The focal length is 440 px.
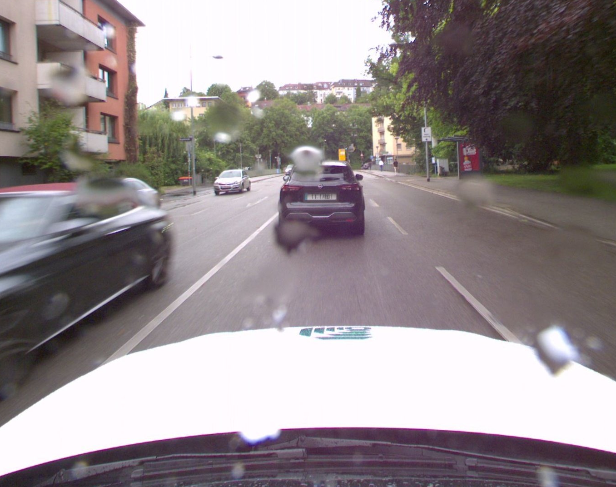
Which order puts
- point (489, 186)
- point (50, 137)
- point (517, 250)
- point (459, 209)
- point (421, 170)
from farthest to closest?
point (421, 170) > point (489, 186) > point (50, 137) > point (459, 209) > point (517, 250)

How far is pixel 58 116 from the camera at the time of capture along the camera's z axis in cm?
1800

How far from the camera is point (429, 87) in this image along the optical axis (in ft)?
55.5

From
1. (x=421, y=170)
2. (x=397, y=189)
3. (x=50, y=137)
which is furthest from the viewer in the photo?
(x=421, y=170)

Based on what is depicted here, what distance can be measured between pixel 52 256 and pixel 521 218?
33.3 feet

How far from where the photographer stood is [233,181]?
87.0ft

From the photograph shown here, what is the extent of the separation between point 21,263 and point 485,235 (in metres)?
7.84

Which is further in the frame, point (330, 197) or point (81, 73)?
point (81, 73)

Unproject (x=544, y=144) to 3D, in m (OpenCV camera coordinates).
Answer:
(10.93, -4.43, 19.32)

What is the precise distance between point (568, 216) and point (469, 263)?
5202 millimetres

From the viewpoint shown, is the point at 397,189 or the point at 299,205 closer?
the point at 299,205

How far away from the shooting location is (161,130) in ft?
131

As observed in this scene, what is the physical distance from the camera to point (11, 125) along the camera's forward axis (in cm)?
1780

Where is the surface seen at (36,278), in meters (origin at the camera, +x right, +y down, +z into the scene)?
(-2.12, 0.24, 3.69)

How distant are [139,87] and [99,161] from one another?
6.31 metres

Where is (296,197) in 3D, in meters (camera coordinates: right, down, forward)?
(-0.21, -0.91, 8.68)

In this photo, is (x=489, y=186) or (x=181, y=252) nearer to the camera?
(x=181, y=252)

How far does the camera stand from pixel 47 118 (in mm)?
21153

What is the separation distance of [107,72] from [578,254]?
27550mm

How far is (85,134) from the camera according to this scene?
69.9 feet

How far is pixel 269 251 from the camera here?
803cm

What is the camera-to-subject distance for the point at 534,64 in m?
9.01

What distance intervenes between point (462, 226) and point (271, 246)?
4622mm
